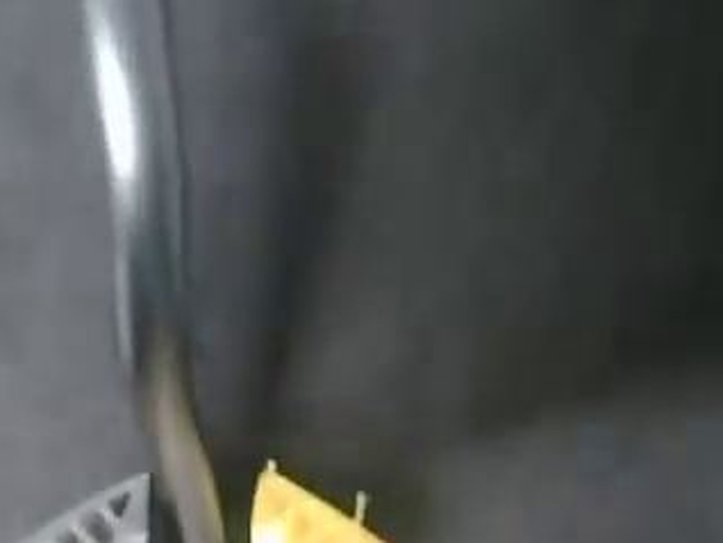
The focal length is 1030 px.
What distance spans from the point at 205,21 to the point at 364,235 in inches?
1.09

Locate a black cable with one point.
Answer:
(126,117)

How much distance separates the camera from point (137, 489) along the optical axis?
12.0cm

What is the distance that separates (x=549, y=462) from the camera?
0.426ft

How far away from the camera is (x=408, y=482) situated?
131 millimetres

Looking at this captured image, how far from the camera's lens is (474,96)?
3.86 inches

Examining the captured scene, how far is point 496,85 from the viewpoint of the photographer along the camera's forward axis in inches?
3.84

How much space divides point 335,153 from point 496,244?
0.066 feet

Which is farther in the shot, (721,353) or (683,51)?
(721,353)

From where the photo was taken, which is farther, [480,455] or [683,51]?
[480,455]

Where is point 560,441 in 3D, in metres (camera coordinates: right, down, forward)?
(0.024, 0.021, 0.128)

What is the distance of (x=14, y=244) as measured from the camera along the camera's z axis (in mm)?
105

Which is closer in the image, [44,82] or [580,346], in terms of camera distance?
[44,82]

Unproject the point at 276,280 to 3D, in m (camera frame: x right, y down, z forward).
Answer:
(-0.009, 0.001, 0.110)

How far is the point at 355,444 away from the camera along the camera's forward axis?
0.126 metres

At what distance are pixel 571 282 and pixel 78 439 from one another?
0.061 meters

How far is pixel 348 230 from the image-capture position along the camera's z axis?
10.7 centimetres
